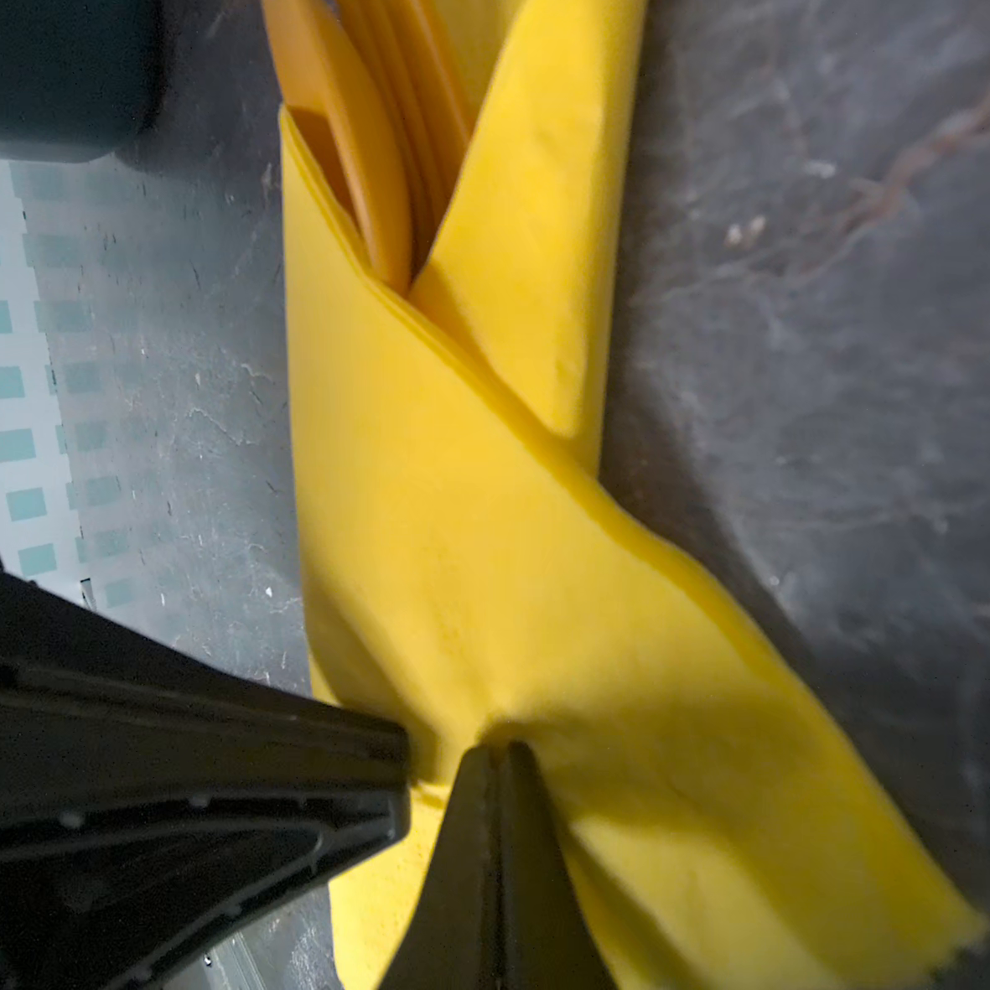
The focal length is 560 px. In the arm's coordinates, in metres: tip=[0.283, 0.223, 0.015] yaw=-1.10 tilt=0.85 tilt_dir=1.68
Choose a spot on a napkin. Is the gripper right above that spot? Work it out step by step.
Napkin: at (495, 594)
Going straight down, the gripper lands at: (522, 766)
Gap right in the picture: about 0.004 m
Gap up in the picture: about 0.035 m
Picture right, in the arm's axes = (cos(yaw), sin(yaw)) = (cos(-1.10), sin(-1.10)) = (0.454, -0.891)
Picture up, in the arm's axes = (-sin(yaw), cos(yaw)) = (0.891, 0.454)
Move = gap right * picture right + gap up * picture up = 0.004 * (0.454, -0.891) + 0.035 * (0.891, 0.454) = (0.033, 0.012) m
Goal = tip + move = (0.283, 0.223) + (0.033, 0.012) = (0.316, 0.235) m
Length of the move = sqrt(0.033^2 + 0.012^2) = 0.035 m
Lined up (within 0.02 m)? 0.035 >= 0.02, so no
